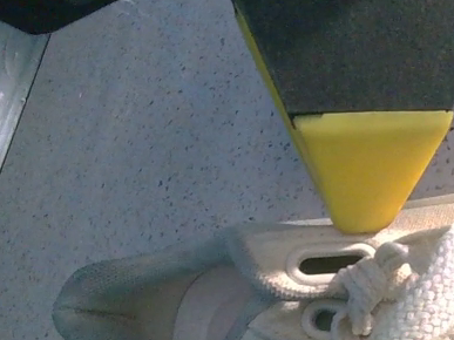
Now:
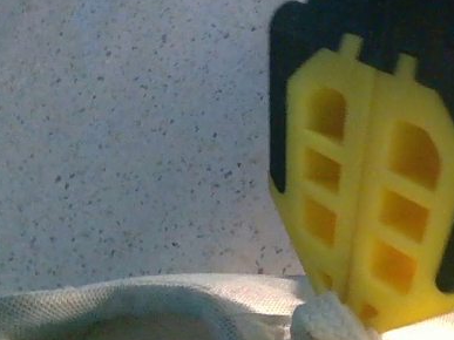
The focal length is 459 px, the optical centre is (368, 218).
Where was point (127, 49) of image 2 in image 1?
[194, 60]
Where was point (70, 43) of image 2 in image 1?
[154, 69]
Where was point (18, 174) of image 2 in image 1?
[131, 187]
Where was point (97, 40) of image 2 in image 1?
[172, 60]
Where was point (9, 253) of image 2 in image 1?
[133, 252]
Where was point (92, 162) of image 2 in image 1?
[180, 163]
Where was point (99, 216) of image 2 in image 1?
[190, 207]
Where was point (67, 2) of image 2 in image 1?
[148, 36]
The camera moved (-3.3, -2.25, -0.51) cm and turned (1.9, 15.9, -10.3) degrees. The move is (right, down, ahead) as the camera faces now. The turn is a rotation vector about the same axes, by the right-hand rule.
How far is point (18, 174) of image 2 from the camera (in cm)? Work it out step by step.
In image 1: (131, 187)
Lens distortion: too large to triangulate
Depth by eye ≈ 26.7 cm
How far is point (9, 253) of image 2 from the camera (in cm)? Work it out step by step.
In image 1: (133, 252)
Lens distortion: too large to triangulate
Depth by eye ≈ 24.4 cm
